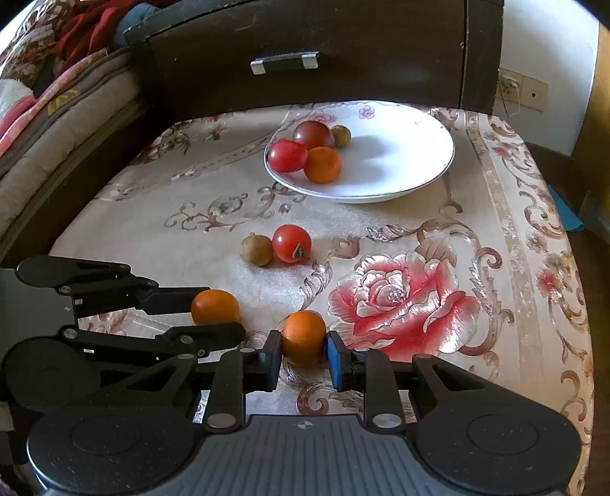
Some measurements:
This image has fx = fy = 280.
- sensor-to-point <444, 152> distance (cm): 22
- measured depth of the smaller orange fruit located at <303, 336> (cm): 14
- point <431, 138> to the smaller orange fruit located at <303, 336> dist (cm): 24
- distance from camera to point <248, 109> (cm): 38
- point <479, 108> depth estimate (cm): 27
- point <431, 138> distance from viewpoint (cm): 25
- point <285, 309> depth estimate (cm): 20
